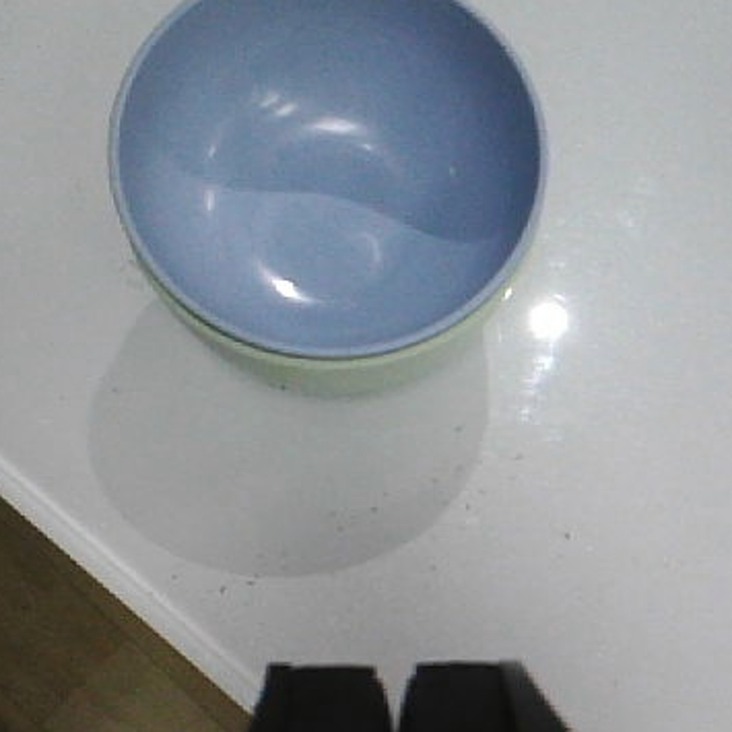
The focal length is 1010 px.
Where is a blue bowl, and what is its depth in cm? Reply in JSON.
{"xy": [326, 159], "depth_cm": 36.8}
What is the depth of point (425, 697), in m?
0.106
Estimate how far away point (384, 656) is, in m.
0.324
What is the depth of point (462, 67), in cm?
33.7
